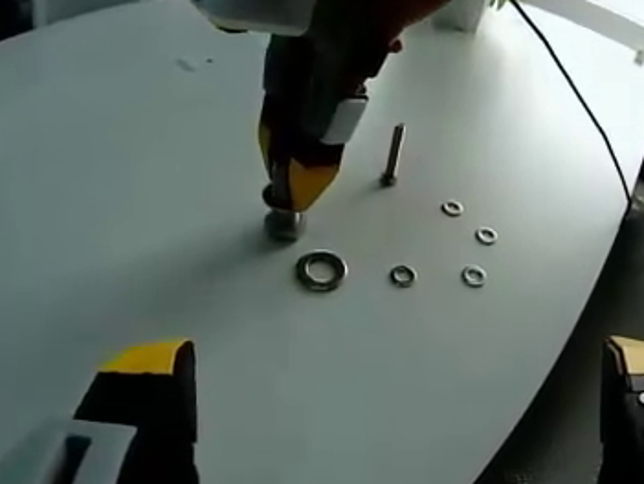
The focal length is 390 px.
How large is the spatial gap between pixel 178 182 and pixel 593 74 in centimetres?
99.3

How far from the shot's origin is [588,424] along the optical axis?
7.49 inches

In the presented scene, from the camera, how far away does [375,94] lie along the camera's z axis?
496 mm

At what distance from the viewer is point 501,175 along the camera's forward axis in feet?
1.25

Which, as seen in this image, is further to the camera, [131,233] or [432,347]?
[131,233]

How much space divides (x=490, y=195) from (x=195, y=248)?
0.902ft

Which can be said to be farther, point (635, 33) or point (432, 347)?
point (635, 33)

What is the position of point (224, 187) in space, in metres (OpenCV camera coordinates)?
(-0.087, -0.045, 0.335)

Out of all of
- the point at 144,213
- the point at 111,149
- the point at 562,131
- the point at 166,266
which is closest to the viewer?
the point at 166,266

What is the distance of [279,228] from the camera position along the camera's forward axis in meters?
0.29

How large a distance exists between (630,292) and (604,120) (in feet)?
1.46

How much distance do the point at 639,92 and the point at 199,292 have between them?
112.3 cm

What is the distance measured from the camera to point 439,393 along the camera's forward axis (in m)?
0.22

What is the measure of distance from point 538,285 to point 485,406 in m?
0.12

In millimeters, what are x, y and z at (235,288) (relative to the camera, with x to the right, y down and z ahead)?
(-59, 33, 263)

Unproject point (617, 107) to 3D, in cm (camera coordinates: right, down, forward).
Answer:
(60.9, -26.3, 60.0)

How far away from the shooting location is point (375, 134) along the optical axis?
41.9 cm

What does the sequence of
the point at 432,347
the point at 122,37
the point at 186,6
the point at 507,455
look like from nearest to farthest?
the point at 507,455 → the point at 432,347 → the point at 122,37 → the point at 186,6

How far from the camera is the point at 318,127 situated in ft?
0.70

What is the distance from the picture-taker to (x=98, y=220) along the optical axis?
0.29 metres

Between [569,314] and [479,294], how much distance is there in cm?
7.7

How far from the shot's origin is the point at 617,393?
0.07 metres

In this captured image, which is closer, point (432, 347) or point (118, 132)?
point (432, 347)
